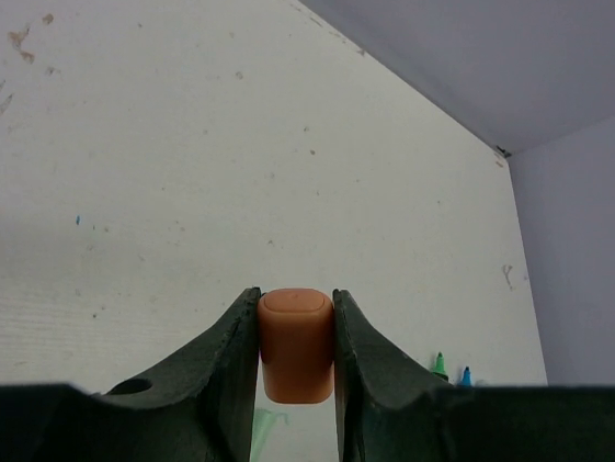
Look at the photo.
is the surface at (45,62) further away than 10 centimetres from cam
Yes.
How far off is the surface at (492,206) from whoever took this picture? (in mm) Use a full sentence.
The camera sees the surface at (492,206) at a depth of 734 millimetres.
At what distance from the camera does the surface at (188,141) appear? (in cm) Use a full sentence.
The estimated depth of the surface at (188,141) from the camera is 36.1 centimetres.
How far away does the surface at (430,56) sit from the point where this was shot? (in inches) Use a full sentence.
The z-distance from the camera to the surface at (430,56) is 25.0 inches.
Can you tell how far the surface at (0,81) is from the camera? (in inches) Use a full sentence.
The camera is separated from the surface at (0,81) by 11.0 inches.
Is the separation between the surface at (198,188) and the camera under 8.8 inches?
No.
